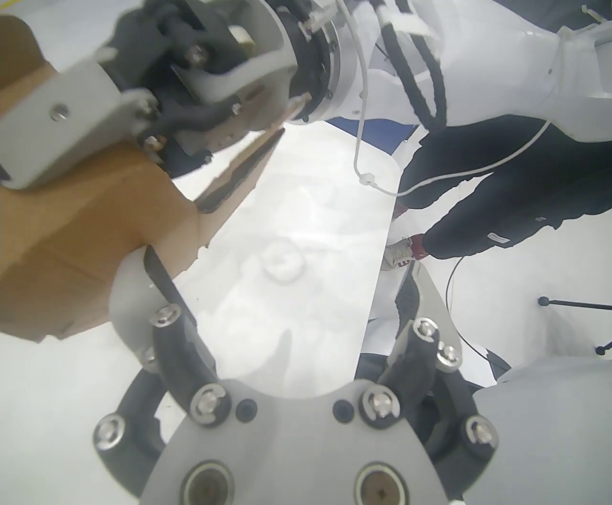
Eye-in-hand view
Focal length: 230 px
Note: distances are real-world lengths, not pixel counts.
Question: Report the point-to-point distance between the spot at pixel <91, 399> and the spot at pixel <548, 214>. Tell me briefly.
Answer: 95.9 centimeters

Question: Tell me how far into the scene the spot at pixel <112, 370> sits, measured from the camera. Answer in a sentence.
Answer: The camera is 24.0 centimeters from the spot at pixel <112, 370>.

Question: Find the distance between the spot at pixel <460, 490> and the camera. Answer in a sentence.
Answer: The camera is 5.0 centimeters from the spot at pixel <460, 490>.

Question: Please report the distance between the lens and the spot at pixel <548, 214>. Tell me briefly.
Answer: Maybe 54.5 centimeters.

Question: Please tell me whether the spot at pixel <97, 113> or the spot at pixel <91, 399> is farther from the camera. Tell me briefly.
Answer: the spot at pixel <91, 399>

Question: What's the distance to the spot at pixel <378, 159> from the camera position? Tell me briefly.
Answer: Estimated at 48.5 centimeters.

